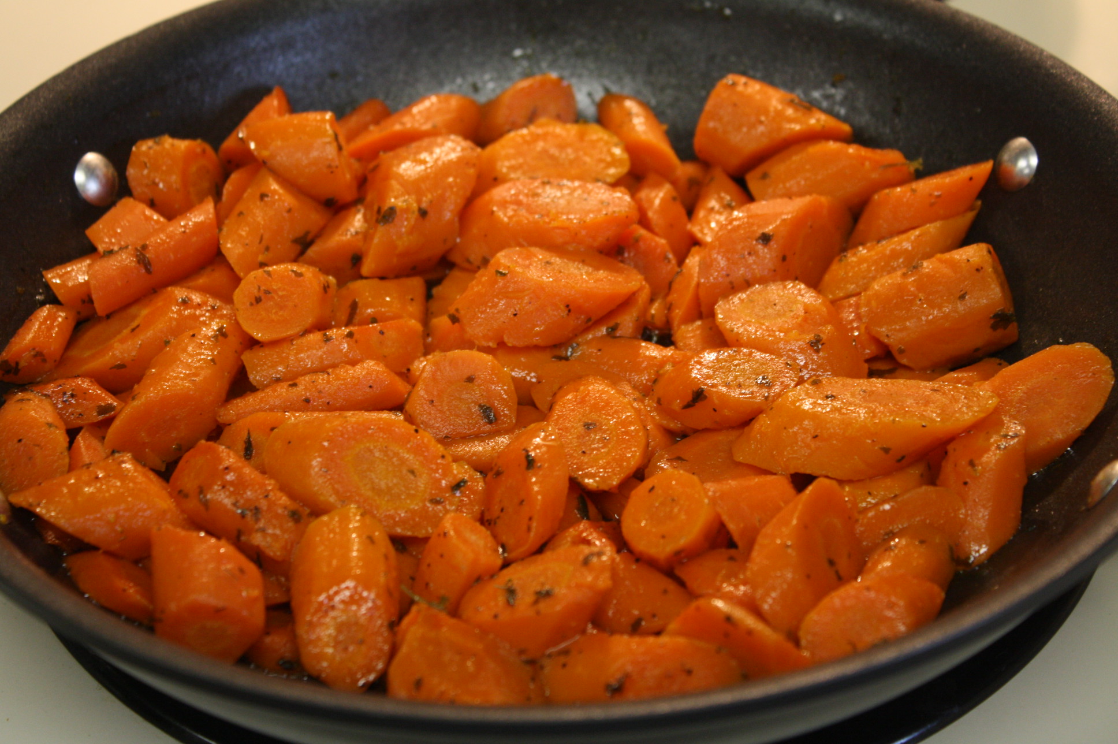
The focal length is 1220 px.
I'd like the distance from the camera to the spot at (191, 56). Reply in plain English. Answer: Estimated at 369 mm.
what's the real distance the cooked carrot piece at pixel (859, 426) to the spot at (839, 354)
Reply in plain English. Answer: That's roughly 36 mm.
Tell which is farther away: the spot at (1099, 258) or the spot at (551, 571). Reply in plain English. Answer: That would be the spot at (1099, 258).
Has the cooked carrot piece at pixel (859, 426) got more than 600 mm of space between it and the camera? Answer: no
